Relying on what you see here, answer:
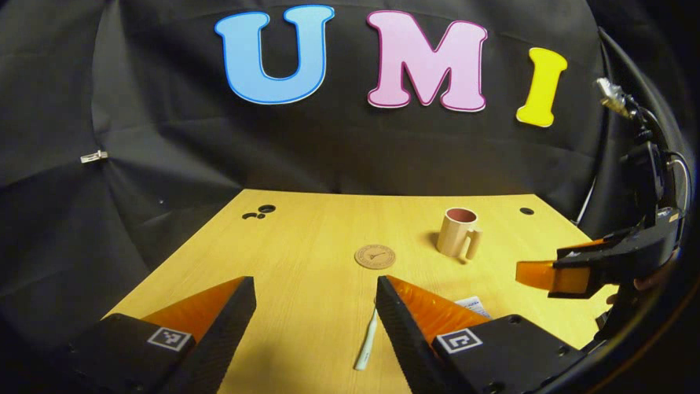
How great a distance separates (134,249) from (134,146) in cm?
36.2

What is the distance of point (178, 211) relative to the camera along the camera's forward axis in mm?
663

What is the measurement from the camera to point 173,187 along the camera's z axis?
640mm

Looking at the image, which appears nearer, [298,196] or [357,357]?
[357,357]

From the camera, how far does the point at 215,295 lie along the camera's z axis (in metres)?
0.114

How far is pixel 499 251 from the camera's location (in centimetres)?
53.3

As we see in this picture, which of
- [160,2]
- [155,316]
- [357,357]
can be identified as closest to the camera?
[155,316]

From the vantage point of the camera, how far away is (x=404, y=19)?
49.6 centimetres

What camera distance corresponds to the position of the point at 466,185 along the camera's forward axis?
786mm

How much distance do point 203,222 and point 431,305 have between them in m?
0.802

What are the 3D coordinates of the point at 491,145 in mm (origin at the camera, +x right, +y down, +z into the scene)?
(463, -172, 708)

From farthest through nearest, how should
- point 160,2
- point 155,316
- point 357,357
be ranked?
point 160,2 → point 357,357 → point 155,316

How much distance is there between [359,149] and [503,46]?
592 mm

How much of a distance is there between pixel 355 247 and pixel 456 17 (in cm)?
74.5

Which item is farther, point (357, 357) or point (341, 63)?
point (341, 63)

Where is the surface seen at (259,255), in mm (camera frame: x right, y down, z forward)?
(-188, 145, 501)

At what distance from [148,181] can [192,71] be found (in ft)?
1.317

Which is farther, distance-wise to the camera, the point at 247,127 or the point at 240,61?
the point at 247,127

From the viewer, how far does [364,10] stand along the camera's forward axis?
486 mm

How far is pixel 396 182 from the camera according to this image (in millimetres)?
786

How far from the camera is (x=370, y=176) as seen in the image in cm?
77.3

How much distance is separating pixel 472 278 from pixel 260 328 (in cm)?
40.7

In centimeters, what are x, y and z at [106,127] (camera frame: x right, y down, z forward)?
(-71.8, -21.1, 45.3)
